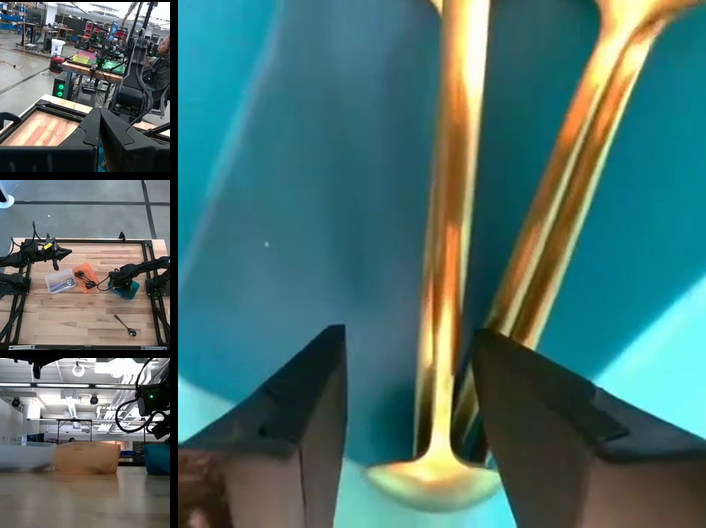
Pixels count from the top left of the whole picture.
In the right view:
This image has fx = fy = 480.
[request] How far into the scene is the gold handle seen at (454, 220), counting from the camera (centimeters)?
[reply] About 9.9 centimeters.
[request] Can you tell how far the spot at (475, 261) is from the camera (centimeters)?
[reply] About 10.9 centimeters.
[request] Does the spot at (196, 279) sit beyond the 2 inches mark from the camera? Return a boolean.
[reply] True
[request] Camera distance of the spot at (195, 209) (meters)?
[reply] About 0.102 meters.
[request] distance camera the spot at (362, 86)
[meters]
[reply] About 0.094 meters.
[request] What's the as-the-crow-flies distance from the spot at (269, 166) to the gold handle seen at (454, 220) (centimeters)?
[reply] About 4.2 centimeters.
